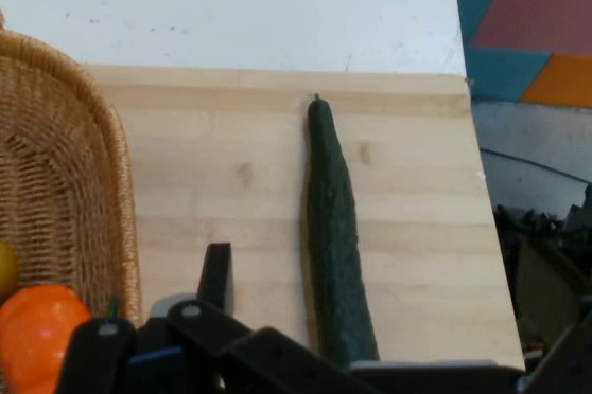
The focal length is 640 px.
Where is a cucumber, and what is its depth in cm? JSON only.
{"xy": [343, 316], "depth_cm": 42.1}
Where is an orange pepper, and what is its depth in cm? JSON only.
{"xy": [36, 321], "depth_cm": 34.6}
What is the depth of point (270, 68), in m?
0.56
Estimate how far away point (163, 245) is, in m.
0.46
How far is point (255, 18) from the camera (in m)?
0.59
